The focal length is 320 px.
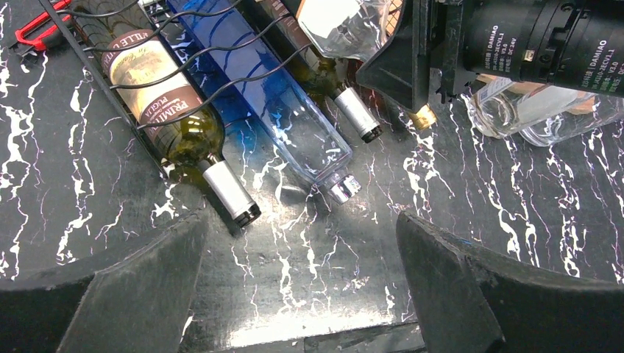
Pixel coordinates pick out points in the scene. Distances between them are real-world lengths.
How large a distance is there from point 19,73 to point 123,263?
40.8 cm

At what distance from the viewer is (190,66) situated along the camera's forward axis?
410 mm

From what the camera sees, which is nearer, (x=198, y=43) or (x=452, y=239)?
(x=452, y=239)

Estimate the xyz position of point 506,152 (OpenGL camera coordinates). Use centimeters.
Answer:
(32.6, 4.4, -51.3)

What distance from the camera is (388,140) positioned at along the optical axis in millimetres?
458

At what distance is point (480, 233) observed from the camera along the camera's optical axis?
18.04 inches

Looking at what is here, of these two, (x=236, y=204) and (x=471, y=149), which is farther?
(x=471, y=149)

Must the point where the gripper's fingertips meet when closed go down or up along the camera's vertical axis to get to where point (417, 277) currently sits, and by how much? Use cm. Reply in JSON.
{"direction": "down", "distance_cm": 2.0}

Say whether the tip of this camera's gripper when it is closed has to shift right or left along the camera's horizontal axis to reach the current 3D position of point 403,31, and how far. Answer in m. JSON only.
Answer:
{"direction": "right", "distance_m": 0.074}

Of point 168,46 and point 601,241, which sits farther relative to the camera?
point 601,241

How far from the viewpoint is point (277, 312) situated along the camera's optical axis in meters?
0.360

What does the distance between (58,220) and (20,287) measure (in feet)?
1.106

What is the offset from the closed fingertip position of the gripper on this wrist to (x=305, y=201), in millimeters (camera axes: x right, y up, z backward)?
(1, -9, -253)

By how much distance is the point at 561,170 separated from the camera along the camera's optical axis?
21.02 inches

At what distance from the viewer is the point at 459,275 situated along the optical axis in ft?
0.294

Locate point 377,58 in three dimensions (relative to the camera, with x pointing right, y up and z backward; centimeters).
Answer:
(6.0, 10.3, -27.0)

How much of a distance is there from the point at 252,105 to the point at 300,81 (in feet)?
0.294

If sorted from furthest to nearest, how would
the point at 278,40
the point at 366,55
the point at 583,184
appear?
the point at 583,184, the point at 278,40, the point at 366,55

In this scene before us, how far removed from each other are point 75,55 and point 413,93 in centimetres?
38.7

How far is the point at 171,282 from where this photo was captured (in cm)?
11.1

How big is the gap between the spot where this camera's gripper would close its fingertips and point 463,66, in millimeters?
175

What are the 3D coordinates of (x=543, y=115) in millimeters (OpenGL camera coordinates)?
(339, 92, -450)

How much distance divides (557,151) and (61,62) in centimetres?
74.8

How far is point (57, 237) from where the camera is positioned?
32.3 centimetres

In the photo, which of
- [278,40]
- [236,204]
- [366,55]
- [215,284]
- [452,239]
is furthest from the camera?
[278,40]

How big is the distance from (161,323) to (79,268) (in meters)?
0.035

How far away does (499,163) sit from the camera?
1.649ft
